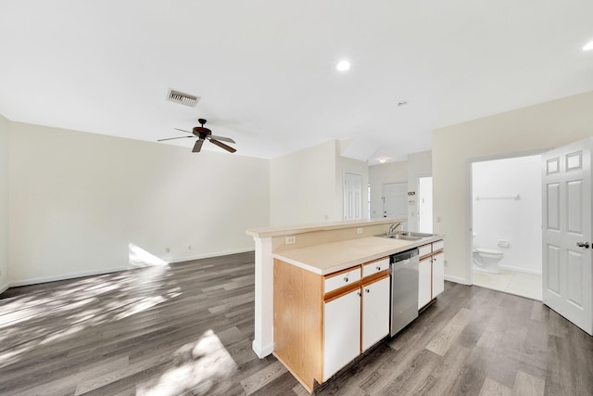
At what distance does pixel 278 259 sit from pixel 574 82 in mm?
3836

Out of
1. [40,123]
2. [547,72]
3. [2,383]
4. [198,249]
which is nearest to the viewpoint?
[2,383]

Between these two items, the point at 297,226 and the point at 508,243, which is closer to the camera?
the point at 297,226

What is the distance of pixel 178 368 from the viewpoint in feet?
5.88

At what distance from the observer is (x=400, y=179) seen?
664cm

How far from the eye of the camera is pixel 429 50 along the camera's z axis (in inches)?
75.2

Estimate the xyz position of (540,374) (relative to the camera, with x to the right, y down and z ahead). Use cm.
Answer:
(194, 140, 168)

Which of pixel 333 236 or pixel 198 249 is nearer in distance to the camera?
pixel 333 236

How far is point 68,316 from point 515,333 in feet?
16.9

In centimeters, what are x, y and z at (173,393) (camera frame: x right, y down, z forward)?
(-90, 143, 155)

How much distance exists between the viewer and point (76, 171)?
4062 mm

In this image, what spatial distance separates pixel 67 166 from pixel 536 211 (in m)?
8.93

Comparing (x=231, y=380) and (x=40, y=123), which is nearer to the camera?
(x=231, y=380)

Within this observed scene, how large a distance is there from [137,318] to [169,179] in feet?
10.6

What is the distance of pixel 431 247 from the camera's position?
270cm

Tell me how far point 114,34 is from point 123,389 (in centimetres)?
278

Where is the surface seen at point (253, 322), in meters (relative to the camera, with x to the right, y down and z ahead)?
(-0.50, 1.45, 2.47)

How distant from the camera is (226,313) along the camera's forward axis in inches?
105

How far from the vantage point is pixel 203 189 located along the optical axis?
5.45 m

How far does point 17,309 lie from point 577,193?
710 centimetres

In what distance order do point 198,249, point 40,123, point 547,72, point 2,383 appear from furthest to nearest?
point 198,249 → point 40,123 → point 547,72 → point 2,383

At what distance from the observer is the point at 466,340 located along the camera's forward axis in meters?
2.10

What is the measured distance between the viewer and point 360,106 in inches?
119
